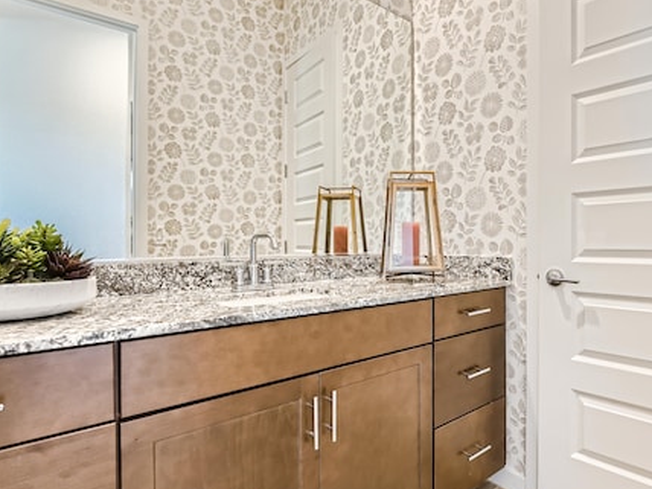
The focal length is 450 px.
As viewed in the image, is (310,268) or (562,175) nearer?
(562,175)

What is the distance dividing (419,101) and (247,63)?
0.88m

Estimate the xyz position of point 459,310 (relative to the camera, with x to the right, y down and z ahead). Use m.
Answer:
(0.49, 0.24, 1.62)

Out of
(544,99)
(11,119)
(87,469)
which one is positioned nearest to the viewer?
(87,469)

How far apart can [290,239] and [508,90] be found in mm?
1096

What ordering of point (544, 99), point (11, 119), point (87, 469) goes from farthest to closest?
1. point (544, 99)
2. point (11, 119)
3. point (87, 469)

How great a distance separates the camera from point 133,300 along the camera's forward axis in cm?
141

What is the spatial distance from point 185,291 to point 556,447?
4.89 ft

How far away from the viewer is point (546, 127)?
1663 millimetres

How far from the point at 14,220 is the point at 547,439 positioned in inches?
75.9

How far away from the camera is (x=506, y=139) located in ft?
5.99

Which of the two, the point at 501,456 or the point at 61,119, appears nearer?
the point at 61,119

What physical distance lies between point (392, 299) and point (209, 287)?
0.69 meters

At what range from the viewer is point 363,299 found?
4.33ft

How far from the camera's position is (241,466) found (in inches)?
42.5

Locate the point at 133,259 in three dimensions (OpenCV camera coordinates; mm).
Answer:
(-613, 51, 1543)

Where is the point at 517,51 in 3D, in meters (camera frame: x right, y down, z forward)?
(0.78, -0.79, 1.79)

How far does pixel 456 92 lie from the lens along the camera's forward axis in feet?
6.70

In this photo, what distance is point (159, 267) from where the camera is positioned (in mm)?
1584

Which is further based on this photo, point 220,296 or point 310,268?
point 310,268

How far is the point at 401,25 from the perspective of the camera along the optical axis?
88.3 inches

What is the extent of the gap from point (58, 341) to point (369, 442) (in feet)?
2.83

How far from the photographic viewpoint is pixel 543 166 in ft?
5.50
